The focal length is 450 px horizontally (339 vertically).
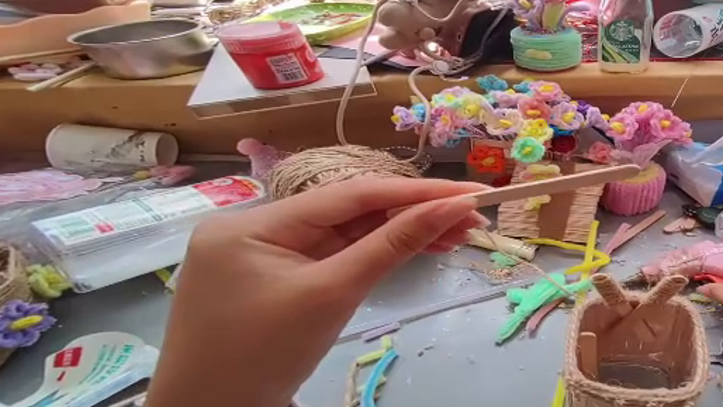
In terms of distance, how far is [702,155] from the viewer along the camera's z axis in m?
0.347

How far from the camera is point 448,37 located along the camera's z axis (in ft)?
1.521

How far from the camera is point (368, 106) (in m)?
0.491

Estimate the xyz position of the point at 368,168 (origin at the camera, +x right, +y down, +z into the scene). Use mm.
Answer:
(4, -37, 399)

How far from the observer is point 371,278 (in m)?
0.160

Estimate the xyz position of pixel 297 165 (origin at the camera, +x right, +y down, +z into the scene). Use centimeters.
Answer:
(-4.3, -3.8, 40.3)

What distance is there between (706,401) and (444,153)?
0.409m

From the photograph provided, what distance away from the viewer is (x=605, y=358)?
286mm

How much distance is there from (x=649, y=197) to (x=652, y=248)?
67 millimetres

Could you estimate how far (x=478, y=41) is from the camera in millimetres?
459

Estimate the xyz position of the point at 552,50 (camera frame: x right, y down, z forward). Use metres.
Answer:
(0.158, -0.192, 0.391)

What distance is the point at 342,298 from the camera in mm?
161

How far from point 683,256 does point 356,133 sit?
368 millimetres

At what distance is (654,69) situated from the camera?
1.247ft

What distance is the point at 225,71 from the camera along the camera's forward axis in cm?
51.0
